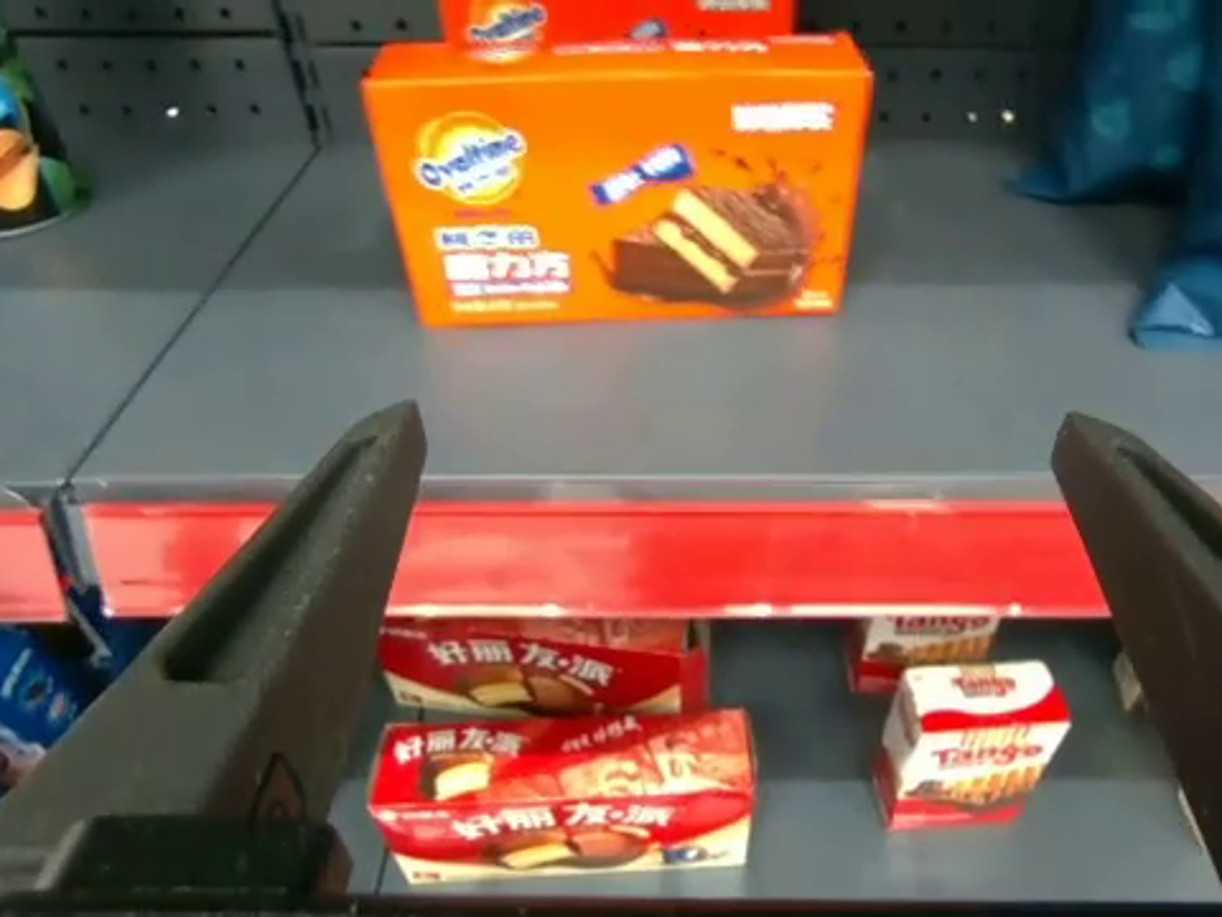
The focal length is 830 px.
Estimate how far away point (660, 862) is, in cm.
58.0
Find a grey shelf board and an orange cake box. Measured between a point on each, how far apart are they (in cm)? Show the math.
Grey shelf board: at (897, 398), depth ~ 31.8 cm
Orange cake box: at (625, 174), depth ~ 31.8 cm
Offset across the image ~ 13.6 cm
Depth offset = 31.8 - 31.8 = 0.0 cm
Straight-line distance = sqrt(offset across the image**2 + depth offset**2) = sqrt(13.6**2 + 0.0**2) = 13.6 cm
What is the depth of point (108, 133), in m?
0.482
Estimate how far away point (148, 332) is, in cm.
34.5
